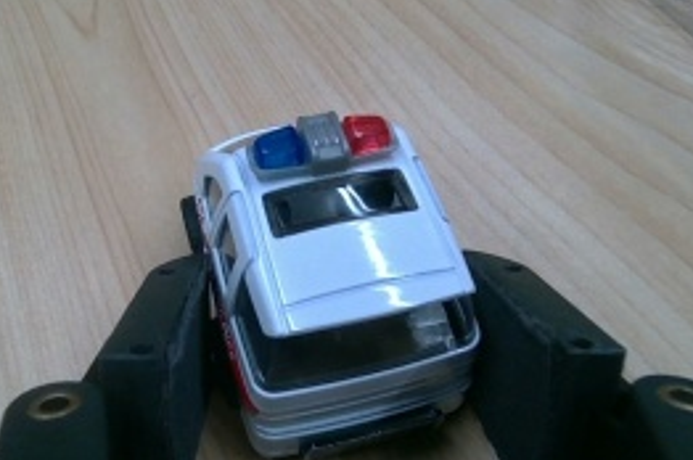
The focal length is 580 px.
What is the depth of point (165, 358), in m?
0.067
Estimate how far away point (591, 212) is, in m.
0.128
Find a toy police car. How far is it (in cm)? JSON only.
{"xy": [339, 289], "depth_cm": 7.7}
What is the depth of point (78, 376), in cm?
10.9
